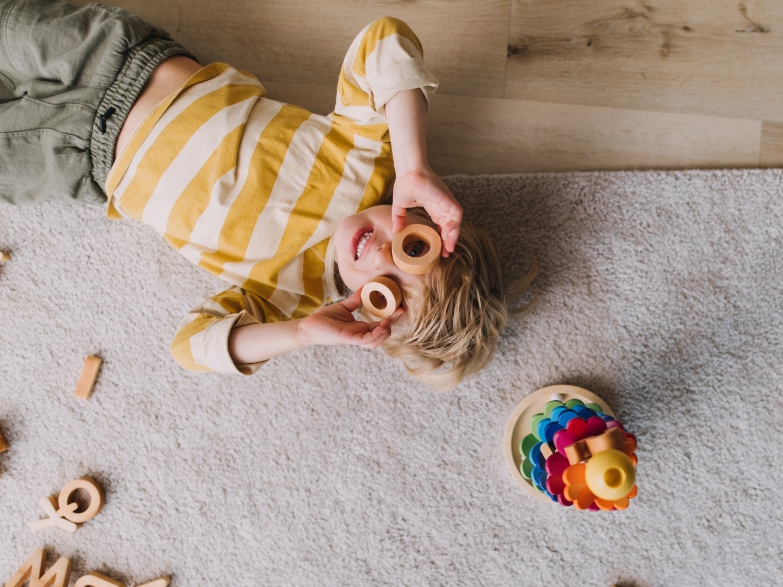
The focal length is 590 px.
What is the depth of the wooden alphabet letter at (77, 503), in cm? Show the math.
Endpoints: (57, 500), (103, 500)
True size ≈ 7.0 cm
Size in the image = 103 - 57 = 46 px
Distance from the camera = focal length * true size / size in the image = 590 * 7.0 / 46 = 89.8 cm
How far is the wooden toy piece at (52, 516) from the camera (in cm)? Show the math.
Endpoints: (30, 527), (79, 527)
True size ≈ 7.5 cm
Size in the image = 79 - 30 = 49 px
Distance from the camera = focal length * true size / size in the image = 590 * 7.5 / 49 = 90.3 cm
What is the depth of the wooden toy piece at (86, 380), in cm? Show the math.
Endpoints: (94, 356), (80, 398)
True size ≈ 6.9 cm
Size in the image = sqrt((94 - 80)^2 + (398 - 356)^2) = 44 px
Distance from the camera = focal length * true size / size in the image = 590 * 6.9 / 44 = 92.5 cm
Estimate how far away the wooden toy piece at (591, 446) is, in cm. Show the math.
Endpoints: (566, 455), (622, 435)
True size ≈ 6.7 cm
Size in the image = sqrt((622 - 566)^2 + (455 - 435)^2) = 59 px
Distance from the camera = focal length * true size / size in the image = 590 * 6.7 / 59 = 67.0 cm
